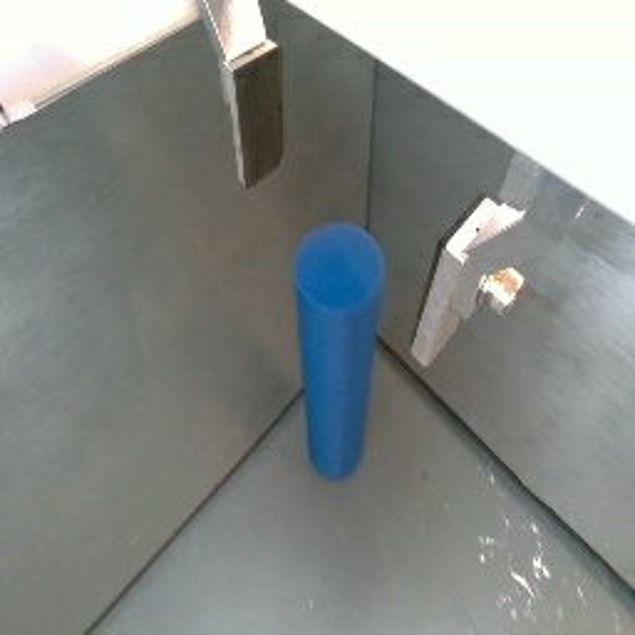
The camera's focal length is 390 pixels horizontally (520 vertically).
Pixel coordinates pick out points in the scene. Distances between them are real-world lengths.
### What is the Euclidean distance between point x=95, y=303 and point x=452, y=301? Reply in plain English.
Estimated: 8.3 inches.

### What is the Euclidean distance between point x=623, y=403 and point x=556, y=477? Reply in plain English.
Estimated: 2.1 inches.

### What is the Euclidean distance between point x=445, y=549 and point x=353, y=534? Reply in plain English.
Estimated: 2.4 inches.

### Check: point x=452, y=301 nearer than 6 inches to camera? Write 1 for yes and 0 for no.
1

